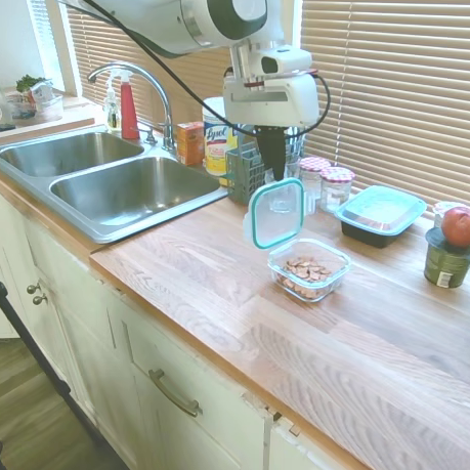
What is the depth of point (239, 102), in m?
0.68
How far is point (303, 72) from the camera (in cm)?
57.3
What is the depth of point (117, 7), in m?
0.50
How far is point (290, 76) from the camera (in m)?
0.56
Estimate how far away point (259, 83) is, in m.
0.61
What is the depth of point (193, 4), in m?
0.49
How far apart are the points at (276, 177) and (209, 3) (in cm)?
29.4
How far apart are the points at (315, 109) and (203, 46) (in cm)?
18.1
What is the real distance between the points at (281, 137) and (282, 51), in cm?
13.7
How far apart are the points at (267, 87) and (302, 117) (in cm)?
8.0
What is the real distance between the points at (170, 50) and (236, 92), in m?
0.14
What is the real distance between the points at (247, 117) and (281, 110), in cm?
8.9
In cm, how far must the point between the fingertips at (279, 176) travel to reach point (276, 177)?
1.4
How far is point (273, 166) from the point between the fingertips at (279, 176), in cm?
2.6
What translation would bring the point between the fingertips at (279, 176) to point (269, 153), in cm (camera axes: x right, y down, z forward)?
-1.7, -3.7, -2.4
